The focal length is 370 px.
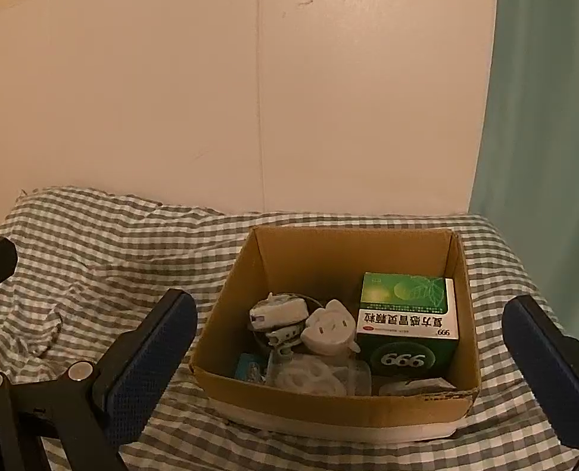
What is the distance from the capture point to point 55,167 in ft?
2.085

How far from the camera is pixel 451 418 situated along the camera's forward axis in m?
0.239

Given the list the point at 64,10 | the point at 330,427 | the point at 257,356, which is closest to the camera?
the point at 330,427

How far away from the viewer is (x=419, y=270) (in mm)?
378

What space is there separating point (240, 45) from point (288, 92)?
0.095 metres

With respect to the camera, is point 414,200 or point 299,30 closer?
point 299,30

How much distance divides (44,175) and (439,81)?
0.764 m

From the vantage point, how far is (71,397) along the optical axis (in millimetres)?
64

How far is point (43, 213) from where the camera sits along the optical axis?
0.543 m

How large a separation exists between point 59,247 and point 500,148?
2.317 ft

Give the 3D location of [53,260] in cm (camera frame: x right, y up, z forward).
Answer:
(-39.0, -5.4, 51.7)

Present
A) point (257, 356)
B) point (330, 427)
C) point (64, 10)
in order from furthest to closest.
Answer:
point (64, 10) > point (257, 356) > point (330, 427)

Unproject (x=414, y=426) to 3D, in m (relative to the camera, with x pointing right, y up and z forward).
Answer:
(0.090, -0.152, 0.249)

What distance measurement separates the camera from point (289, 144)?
0.520 meters

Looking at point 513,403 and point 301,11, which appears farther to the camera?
point 301,11

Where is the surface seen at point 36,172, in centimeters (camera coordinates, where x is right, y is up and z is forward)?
(-56.0, 11.2, 65.7)

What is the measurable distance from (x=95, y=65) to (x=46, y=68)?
135 mm

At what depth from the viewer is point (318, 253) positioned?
402 millimetres

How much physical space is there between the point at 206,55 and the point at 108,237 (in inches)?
12.60

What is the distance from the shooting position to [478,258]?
44.9cm

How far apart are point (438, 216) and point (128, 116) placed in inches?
20.54

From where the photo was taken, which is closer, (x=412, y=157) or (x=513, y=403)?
(x=513, y=403)

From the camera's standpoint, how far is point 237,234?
53.5 cm
